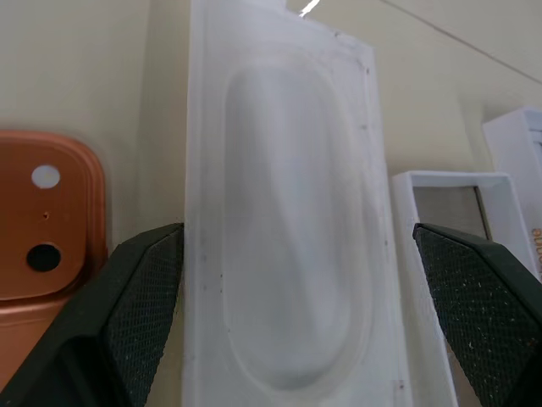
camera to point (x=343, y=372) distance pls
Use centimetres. 11.9
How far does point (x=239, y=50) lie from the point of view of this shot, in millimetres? 127
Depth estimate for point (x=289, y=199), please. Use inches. 4.9
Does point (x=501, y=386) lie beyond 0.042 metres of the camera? yes
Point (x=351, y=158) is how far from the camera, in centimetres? 14.3
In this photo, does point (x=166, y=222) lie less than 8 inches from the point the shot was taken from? yes
